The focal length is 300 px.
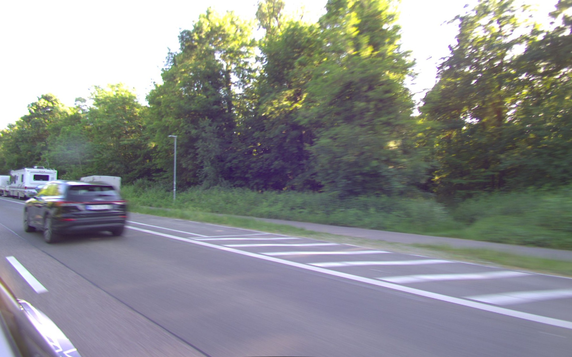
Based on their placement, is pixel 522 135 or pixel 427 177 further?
pixel 522 135

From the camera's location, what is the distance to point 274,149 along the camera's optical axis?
22.8 m

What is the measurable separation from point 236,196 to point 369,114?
9922mm

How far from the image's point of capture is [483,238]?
9.35 meters

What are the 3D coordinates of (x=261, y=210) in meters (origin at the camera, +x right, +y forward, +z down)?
(-1.07, 15.89, 1.71)

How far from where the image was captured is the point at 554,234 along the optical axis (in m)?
8.37

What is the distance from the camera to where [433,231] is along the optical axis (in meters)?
11.3

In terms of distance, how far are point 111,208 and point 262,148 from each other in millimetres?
18493

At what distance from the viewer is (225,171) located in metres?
26.6

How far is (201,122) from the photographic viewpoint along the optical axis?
93.5ft

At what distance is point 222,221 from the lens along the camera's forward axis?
1258 cm

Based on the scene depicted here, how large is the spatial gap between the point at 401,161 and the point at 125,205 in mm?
11824

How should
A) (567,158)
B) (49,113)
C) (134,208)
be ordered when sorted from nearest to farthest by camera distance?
(134,208) < (567,158) < (49,113)

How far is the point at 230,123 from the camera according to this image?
26315mm

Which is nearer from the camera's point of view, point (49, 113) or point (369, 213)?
point (369, 213)

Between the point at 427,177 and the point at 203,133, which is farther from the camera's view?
the point at 203,133

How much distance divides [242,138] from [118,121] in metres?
18.2

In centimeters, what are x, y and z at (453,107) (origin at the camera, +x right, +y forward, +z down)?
(1563, 2700, -616)

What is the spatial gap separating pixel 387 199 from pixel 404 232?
200 cm

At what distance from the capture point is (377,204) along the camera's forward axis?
508 inches

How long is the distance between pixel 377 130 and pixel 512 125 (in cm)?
1400

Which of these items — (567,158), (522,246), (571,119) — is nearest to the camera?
(522,246)

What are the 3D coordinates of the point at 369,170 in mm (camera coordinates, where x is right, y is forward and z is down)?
(3870, 13021, -309)
